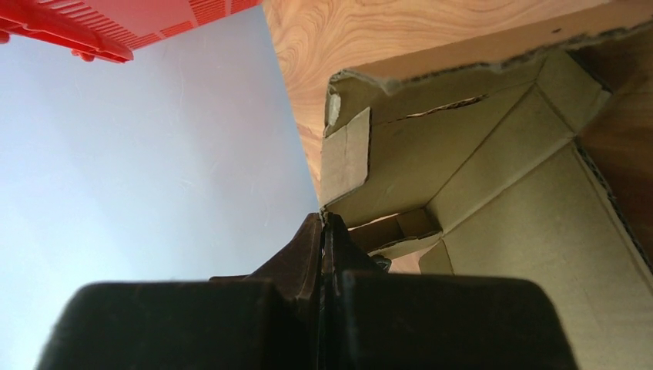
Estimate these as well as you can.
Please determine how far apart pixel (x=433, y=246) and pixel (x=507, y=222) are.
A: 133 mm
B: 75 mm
B
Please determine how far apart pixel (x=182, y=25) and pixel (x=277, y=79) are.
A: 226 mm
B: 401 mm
A
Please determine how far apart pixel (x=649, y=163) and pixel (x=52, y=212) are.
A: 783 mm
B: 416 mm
A
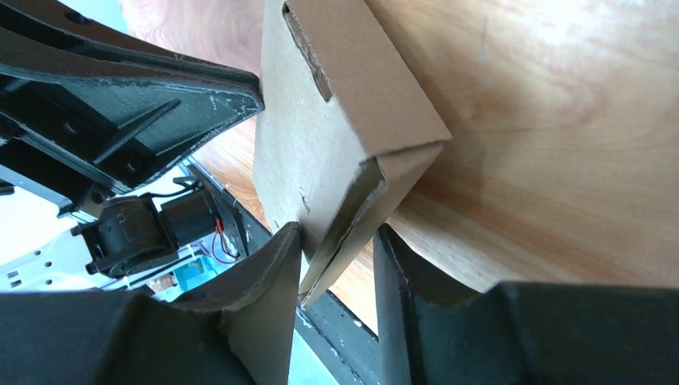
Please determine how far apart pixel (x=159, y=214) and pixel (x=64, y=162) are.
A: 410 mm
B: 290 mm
B
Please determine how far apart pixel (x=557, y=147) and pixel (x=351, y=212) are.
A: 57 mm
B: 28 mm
A
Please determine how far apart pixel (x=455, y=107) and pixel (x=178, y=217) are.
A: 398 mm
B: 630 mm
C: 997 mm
A
